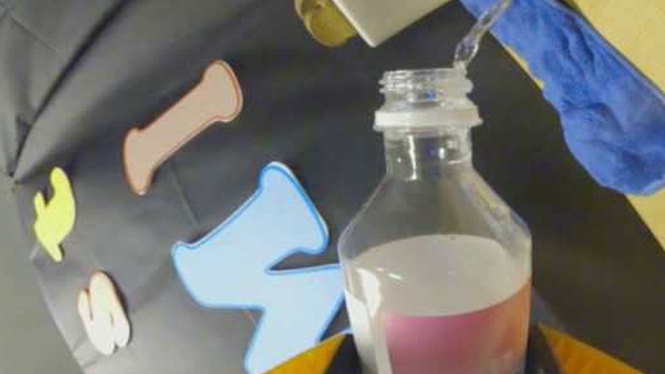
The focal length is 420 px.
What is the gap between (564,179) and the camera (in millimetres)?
440

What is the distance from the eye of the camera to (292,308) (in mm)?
571

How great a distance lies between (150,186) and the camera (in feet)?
2.355

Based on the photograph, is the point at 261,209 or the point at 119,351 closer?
the point at 261,209

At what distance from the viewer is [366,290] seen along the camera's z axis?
0.340ft

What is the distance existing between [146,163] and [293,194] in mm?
334

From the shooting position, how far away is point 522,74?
46.2 centimetres

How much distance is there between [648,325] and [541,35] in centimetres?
43.3

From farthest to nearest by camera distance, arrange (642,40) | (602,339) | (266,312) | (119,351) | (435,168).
(119,351) > (266,312) > (602,339) > (642,40) > (435,168)

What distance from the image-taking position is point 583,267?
0.424 metres

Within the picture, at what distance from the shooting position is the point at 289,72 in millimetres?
596

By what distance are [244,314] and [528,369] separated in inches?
22.13

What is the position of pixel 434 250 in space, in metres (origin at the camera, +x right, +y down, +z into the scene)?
(0.024, 0.018, 0.097)

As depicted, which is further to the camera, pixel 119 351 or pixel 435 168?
pixel 119 351

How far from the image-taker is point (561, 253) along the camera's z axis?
0.436 m

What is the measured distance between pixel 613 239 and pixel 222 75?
63.0cm

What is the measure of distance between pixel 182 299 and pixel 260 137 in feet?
1.152

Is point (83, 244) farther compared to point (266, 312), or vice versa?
point (83, 244)

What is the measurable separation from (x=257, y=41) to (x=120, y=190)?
43.3 centimetres

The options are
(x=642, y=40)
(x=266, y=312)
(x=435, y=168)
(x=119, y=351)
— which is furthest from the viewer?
(x=119, y=351)

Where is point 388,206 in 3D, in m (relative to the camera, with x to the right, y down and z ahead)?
(0.014, 0.006, 0.108)

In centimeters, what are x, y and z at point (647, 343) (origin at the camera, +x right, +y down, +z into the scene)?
(38.6, 24.7, 38.3)

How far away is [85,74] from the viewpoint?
2.278 ft
